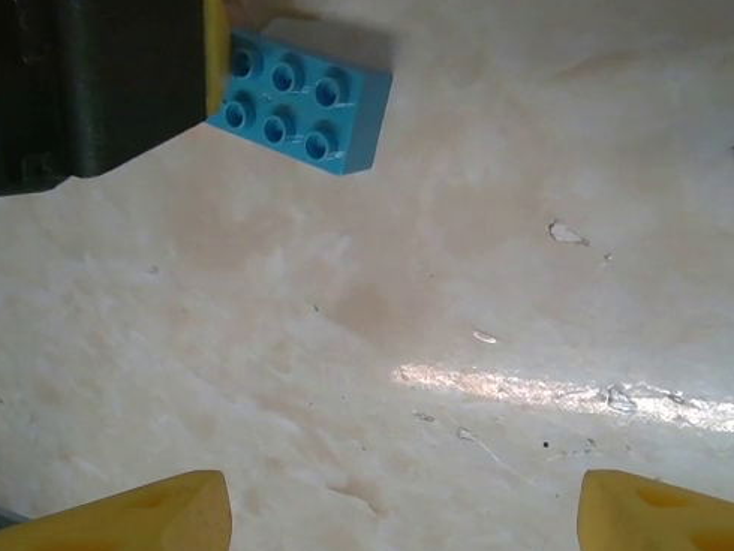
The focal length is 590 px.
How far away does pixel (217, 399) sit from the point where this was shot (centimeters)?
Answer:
around 26.8 centimeters
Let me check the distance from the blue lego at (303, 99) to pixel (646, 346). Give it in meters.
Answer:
around 0.126 meters
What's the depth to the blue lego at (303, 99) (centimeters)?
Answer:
around 17.9 centimeters
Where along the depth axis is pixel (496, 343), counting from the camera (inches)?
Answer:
around 7.6 inches
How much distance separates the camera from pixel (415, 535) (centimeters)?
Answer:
around 23.2 centimeters
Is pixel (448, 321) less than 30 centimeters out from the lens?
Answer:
yes
